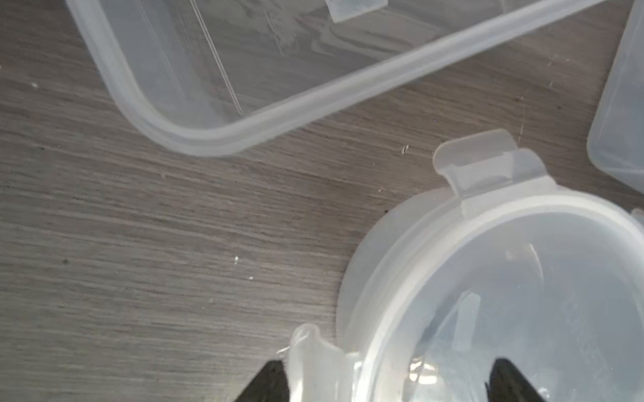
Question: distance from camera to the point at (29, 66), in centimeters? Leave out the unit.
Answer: 18.6

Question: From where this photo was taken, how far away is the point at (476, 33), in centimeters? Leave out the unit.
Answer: 10.3

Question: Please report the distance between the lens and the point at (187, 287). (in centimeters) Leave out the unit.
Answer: 20.3

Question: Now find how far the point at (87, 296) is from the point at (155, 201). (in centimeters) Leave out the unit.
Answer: 5.4

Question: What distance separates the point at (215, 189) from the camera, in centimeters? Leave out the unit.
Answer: 19.9

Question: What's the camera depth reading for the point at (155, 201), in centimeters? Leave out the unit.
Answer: 19.7

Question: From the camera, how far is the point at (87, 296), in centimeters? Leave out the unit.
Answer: 19.8

